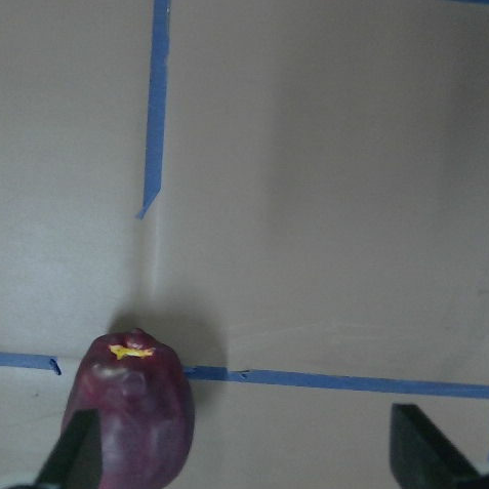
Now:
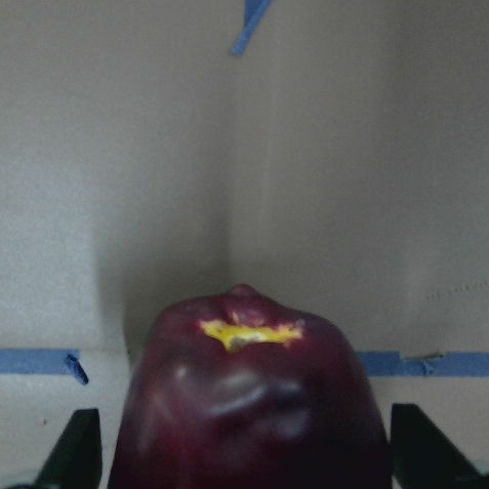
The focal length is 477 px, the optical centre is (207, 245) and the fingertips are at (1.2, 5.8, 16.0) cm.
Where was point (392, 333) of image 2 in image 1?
[222, 357]
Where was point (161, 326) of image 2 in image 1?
[92, 346]
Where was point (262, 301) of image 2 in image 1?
[145, 337]
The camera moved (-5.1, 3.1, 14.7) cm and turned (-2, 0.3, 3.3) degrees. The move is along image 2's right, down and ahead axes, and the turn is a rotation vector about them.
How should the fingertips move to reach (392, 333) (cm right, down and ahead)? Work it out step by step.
Match in image 1: (222, 357)
Lens distortion: small
With the camera's turn undone = (222, 357) rotated by (2, -0.3, -3.3) degrees = (225, 339)
Shift in x = 225 - 392 = -167 px
Pixels from centre = 225 - 207 = 18 px
Depth = (focal length * move right - pixels from centre * move ahead) / shift = (477 * (-5.1) - 18 * 14.7) / (-167) = (-2432.7 - 264.6) / (-167) = -2697.3 / (-167) = 16.2 cm
Right of the camera = (x - centre x) * depth / focal length = (392 - 207) * 16.2 / 477 = 6.3 cm
Down from the camera = (y - centre y) * depth / focal length = (333 - 245) * 16.2 / 477 = 3.0 cm
Offset = (right, down, depth) - fingertips = (6.3, 3.0, 16.2) - (1.2, 5.8, 16.0) = (5.1, -2.8, 0.2) cm
Would the fingertips close on that exact spot? no
